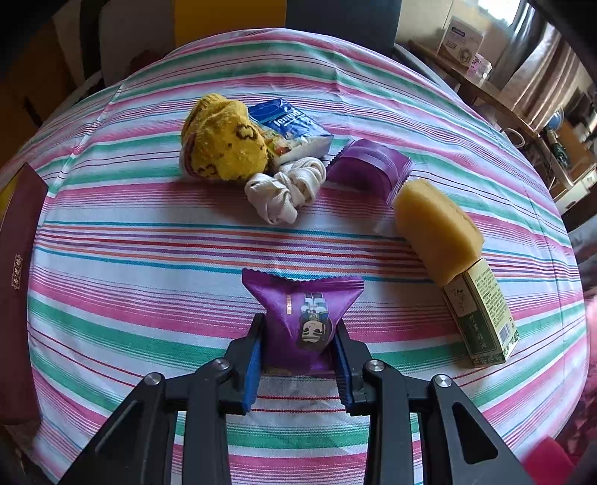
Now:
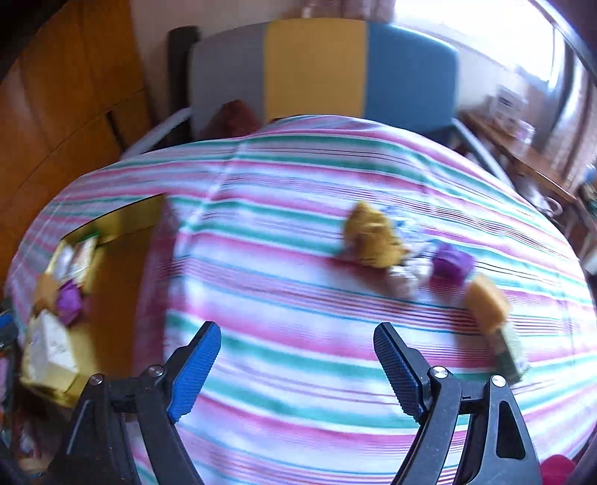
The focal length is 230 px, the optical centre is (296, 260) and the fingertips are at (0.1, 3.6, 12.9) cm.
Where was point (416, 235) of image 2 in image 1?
[303, 128]
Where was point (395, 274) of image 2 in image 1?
[255, 184]
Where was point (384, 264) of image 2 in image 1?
[234, 172]
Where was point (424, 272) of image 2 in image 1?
[307, 177]
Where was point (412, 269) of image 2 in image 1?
[286, 175]
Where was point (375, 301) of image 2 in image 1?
[233, 235]
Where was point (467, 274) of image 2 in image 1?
[400, 182]
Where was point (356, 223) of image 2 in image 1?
[195, 124]
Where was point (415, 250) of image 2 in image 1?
[299, 148]
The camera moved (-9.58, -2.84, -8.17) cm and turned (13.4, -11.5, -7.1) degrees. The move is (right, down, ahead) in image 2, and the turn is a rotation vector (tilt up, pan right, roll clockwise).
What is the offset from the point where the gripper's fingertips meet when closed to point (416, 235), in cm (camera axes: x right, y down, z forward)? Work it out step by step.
Match in image 1: (303, 128)
Lens distortion: too large to triangulate
Estimated depth ≈ 24.7 cm
Right of the camera ≈ 14.3 cm
Down from the camera ≈ -3.0 cm
Offset = (right, down, depth) − fingertips = (14.3, -3.0, 24.7) − (0.1, 3.6, 12.9) = (14.2, -6.6, 11.8) cm
Between the fingers? no
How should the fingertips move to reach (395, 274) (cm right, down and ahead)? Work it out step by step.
Match in image 1: (255, 184)
Lens distortion: too large to triangulate
Estimated depth ≈ 22.5 cm
Right of the camera ≈ 10.4 cm
Down from the camera ≈ 1.4 cm
Offset = (right, down, depth) − fingertips = (10.4, 1.4, 22.5) − (0.1, 3.6, 12.9) = (10.3, -2.2, 9.6) cm
Between the fingers? no
